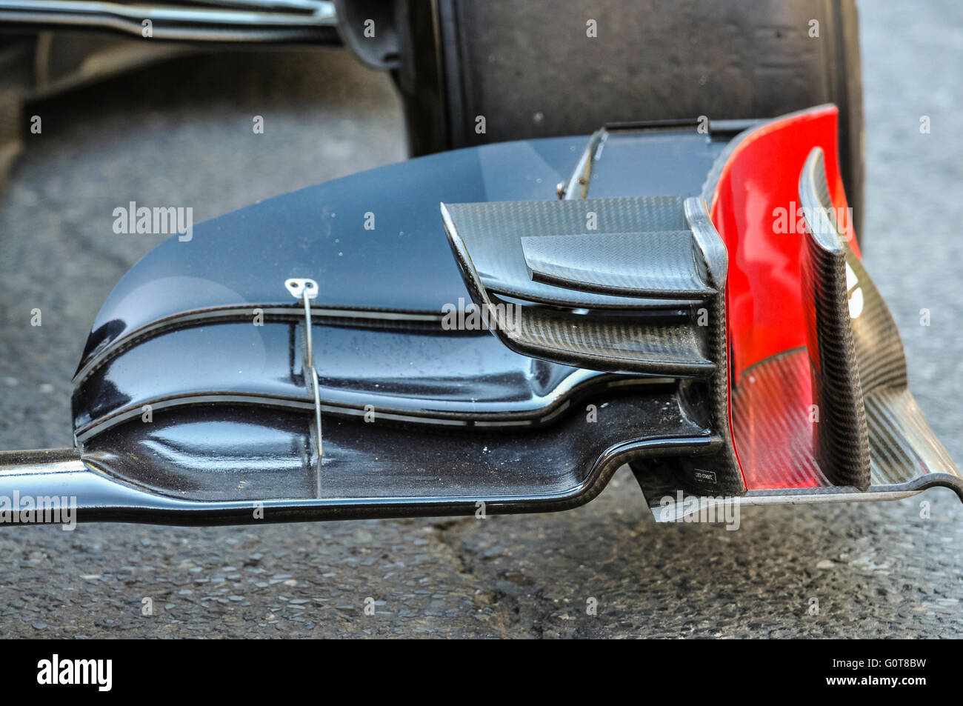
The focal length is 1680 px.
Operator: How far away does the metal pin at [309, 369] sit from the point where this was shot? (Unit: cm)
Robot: It's 104.2 cm away.
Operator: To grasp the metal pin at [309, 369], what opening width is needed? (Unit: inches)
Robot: Around 0.2 in, I'd say.
